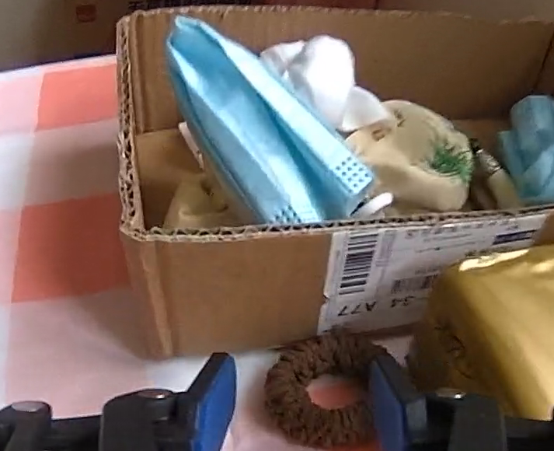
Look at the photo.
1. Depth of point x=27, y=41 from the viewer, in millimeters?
About 1103 millimeters
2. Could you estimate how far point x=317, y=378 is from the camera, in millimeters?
About 198 millimeters
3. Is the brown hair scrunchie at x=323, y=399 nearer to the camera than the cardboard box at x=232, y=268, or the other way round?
The cardboard box
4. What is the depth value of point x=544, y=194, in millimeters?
About 223 millimeters
